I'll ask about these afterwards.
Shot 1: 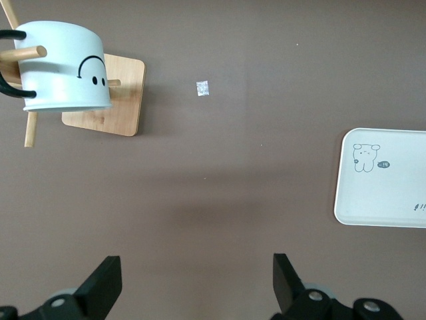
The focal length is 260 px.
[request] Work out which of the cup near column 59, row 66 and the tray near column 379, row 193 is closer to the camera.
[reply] The cup is closest.
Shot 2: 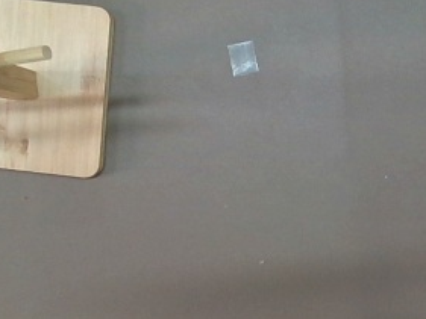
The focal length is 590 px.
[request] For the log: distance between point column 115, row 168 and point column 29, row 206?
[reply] Around 0.095 meters, point to point.
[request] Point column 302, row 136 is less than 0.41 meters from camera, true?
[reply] No.
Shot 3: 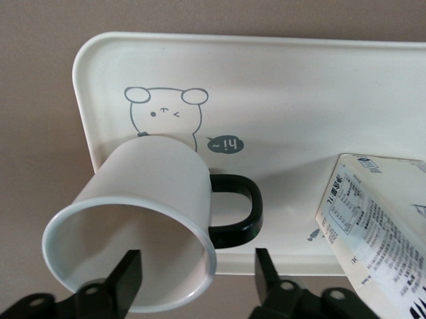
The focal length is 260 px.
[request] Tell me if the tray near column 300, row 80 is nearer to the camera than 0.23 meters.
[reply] Yes.
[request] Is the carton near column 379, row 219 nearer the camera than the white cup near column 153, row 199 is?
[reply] No.
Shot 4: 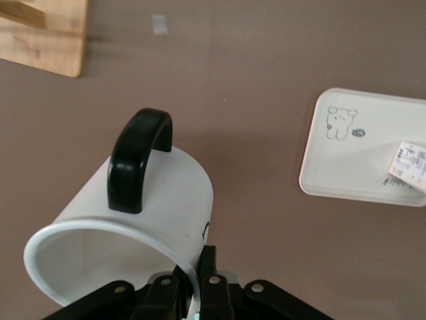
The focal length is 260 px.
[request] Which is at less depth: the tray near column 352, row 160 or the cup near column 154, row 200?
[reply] The cup, by the look of it.
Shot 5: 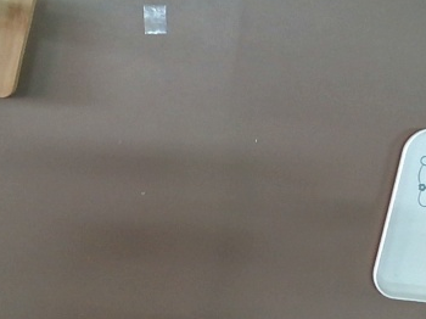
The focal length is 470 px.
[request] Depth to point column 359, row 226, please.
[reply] 0.580 meters from the camera.
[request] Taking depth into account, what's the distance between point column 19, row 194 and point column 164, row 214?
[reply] Roughly 0.168 meters.
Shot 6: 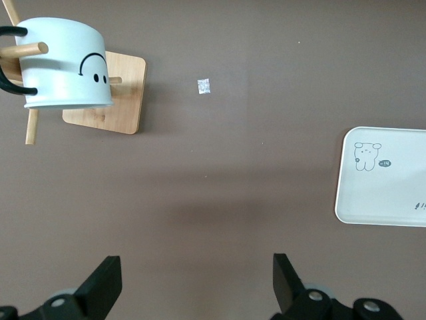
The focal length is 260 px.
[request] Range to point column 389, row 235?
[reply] Point column 389, row 235 sits about 0.597 meters away.
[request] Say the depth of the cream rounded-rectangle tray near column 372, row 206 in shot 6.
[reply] The camera is 0.583 meters from the cream rounded-rectangle tray near column 372, row 206 in shot 6.
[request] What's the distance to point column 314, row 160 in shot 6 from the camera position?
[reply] Its depth is about 0.570 meters.
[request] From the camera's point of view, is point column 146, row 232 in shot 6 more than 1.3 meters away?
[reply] No.
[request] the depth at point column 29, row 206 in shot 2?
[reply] Looks like 0.598 meters.
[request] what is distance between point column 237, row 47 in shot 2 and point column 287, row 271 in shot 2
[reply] Approximately 0.219 meters.
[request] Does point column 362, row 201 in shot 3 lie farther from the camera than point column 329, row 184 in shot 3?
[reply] No.
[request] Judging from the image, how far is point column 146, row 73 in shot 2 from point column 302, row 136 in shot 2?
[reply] It's about 0.160 meters.
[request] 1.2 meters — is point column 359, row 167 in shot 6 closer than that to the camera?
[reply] Yes.
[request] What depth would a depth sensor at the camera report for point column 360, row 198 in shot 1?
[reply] It's roughly 0.580 meters from the lens.
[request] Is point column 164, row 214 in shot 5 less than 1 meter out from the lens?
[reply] Yes.
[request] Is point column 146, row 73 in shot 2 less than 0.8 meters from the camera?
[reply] Yes.
